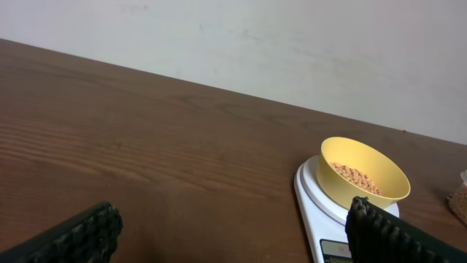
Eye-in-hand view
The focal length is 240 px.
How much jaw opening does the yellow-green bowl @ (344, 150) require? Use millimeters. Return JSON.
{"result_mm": 110}
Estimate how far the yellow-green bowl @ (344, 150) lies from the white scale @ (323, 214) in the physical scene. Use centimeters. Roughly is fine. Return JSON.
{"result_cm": 12}
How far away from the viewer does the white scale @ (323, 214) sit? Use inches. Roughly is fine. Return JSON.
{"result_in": 12}
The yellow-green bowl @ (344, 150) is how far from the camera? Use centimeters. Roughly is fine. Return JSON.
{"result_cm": 37}
